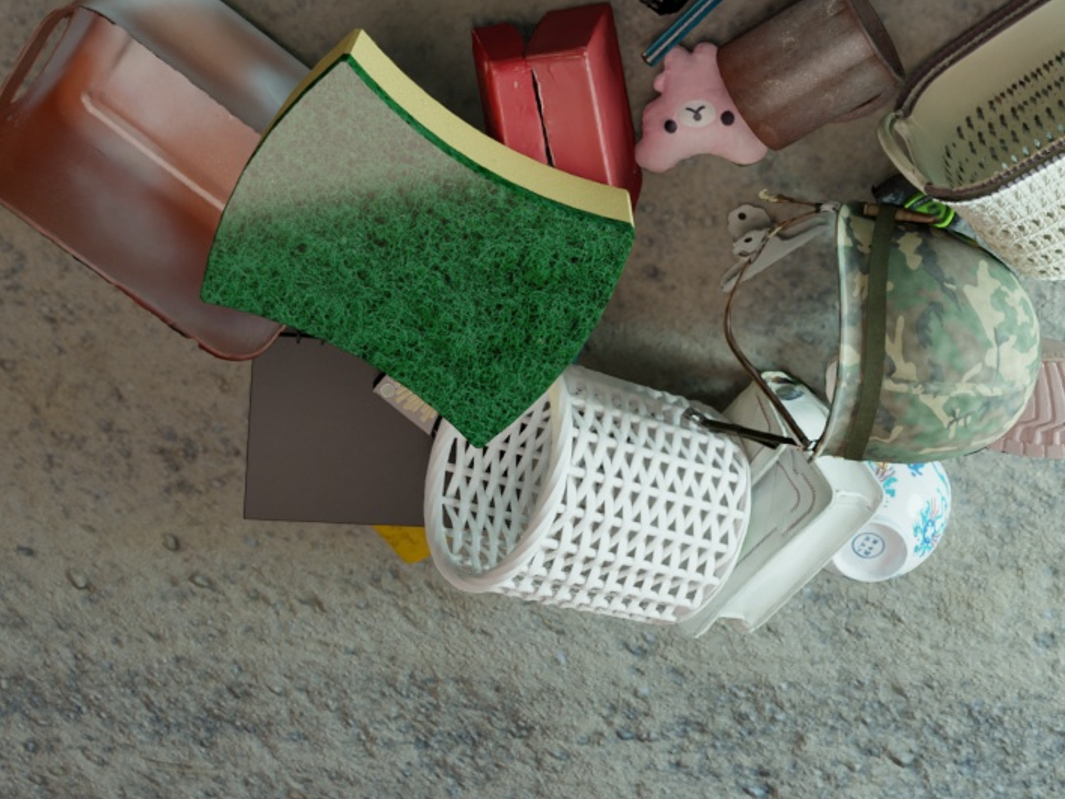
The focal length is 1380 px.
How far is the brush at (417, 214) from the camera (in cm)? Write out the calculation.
Edge pixels: (255, 148), (582, 349)
Real span across the view ≈ 25.9 cm
Span in the image = √((582 - 255)² + (349 - 148)²) = 384 px
Distance = focal length × real span / span in the image = 1380 × 25.9 / 384 = 93.1 cm
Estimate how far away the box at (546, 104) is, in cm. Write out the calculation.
Edge pixels: (598, 2), (634, 205)
Real span across the view ≈ 15.0 cm
Span in the image = √((634 - 598)² + (205 - 2)²) = 206 px
Distance = focal length × real span / span in the image = 1380 × 15.0 / 206 = 100.5 cm
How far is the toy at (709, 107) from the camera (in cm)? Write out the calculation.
Edge pixels: (635, 148), (768, 148)
Real span across the view ≈ 9.9 cm
Span in the image = 768 - 635 = 133 px
Distance = focal length × real span / span in the image = 1380 × 9.9 / 133 = 102.7 cm
